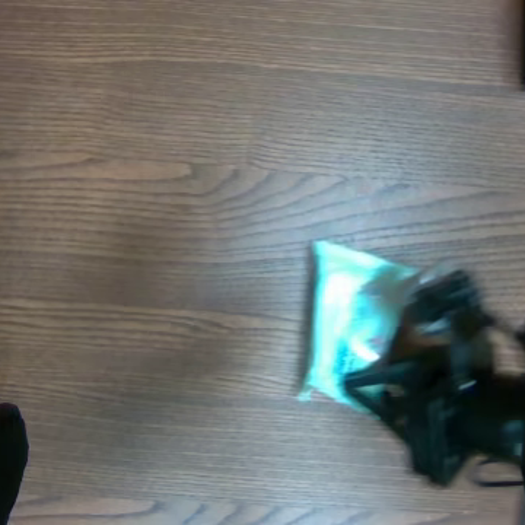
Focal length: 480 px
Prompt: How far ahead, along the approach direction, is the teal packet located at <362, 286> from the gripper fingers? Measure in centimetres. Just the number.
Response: 28.5

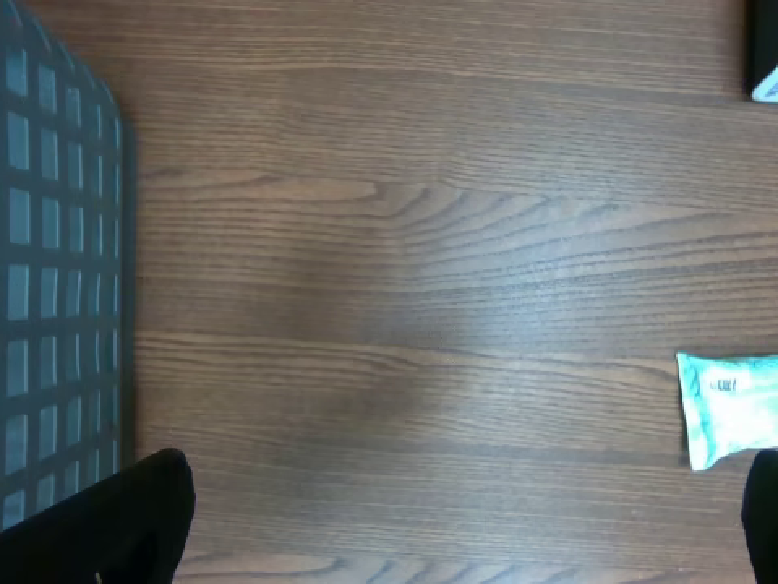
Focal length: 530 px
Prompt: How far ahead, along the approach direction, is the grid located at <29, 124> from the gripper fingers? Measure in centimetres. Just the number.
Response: 19.9

